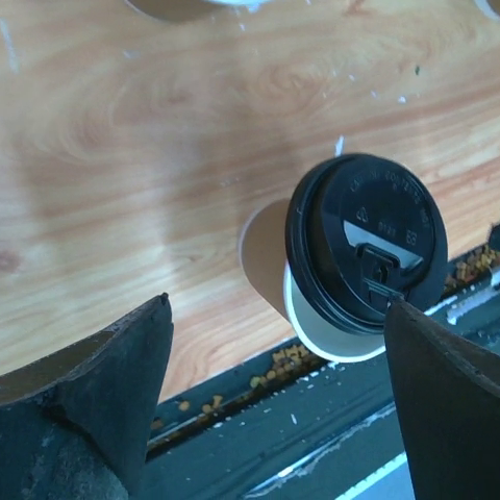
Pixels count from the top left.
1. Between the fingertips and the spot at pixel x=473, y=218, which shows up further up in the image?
In the image, the spot at pixel x=473, y=218 appears further up.
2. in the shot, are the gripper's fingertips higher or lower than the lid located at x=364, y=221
In the shot, the gripper's fingertips appear lower than the lid located at x=364, y=221.
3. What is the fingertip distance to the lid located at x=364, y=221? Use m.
The separation between the fingertips and the lid located at x=364, y=221 measures 0.076 m.
